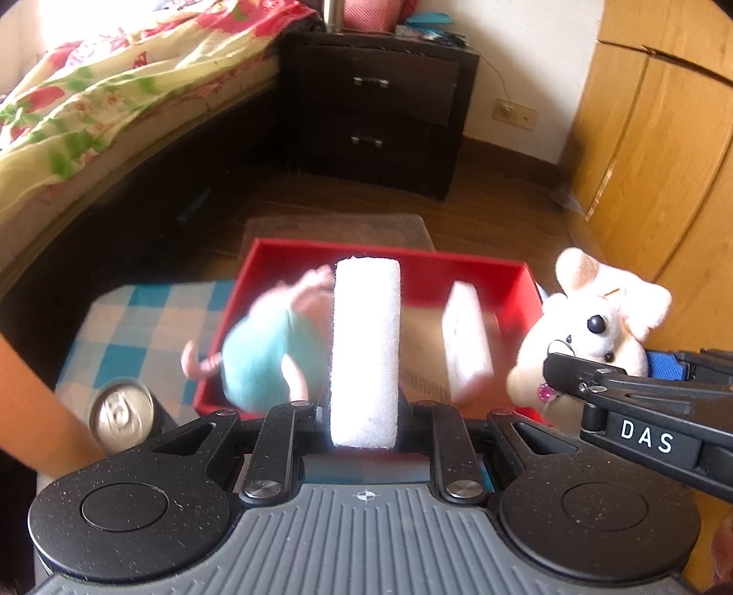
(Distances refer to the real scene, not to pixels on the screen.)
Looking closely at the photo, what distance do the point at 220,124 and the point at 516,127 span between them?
3.454 ft

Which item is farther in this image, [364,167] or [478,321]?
[364,167]

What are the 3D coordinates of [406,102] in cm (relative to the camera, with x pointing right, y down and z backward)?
(11.0, -55.9, -79.9)

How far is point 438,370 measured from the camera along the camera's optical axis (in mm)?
316

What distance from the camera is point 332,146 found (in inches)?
37.55

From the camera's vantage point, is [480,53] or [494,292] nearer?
[494,292]

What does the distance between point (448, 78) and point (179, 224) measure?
0.831 m

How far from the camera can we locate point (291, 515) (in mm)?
53

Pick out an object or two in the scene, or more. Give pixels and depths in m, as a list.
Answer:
- white sponge block (365, 348): 0.093 m

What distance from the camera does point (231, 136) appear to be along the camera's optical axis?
702 mm

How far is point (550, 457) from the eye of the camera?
66 millimetres

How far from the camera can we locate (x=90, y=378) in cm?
26.3

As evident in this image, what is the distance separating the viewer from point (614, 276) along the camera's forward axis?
0.153 m

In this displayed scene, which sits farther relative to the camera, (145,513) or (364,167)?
(364,167)

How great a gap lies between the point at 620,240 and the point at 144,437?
3.144 ft

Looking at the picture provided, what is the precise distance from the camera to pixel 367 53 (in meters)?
0.715

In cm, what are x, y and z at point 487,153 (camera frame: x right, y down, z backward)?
(48.1, -61.4, -118.5)

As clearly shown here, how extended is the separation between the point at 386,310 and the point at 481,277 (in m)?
0.270
